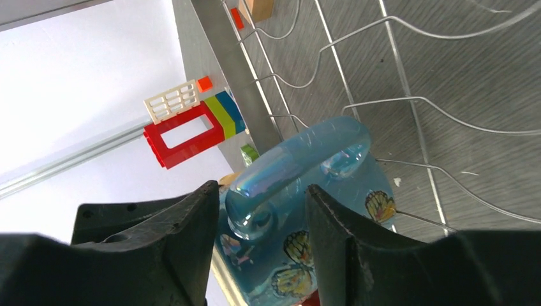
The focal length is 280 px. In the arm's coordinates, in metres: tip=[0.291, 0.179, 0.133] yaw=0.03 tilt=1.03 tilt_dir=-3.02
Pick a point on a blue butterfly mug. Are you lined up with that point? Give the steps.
Blue butterfly mug: pixel (323, 157)
Spot straight below the gripper: (416, 106)
Error right in the picture: about 0.011 m, after correcting for the viewing angle (in raw pixels, the point is left of the landing spot)
Error up in the picture: about 0.022 m, after correcting for the viewing angle (in raw pixels, the point is below the landing spot)
Picture right, in the arm's axes = (cos(yaw), sin(yaw)) = (cos(0.03), sin(0.03)) = (1.000, 0.030)
Picture up, in the arm's axes = (-sin(yaw), cos(yaw)) = (-0.030, 1.000)
Move = error right * picture right + error up * picture up = 0.011 * (1.000, 0.030) + 0.022 * (-0.030, 1.000) = (0.010, 0.022) m
Goal = tip + move = (0.291, 0.179) + (0.010, 0.022) = (0.301, 0.201) m
Distance to move = sqrt(0.010^2 + 0.022^2) = 0.024 m
Lined up (within 0.02 m)? 0.024 >= 0.02, so no
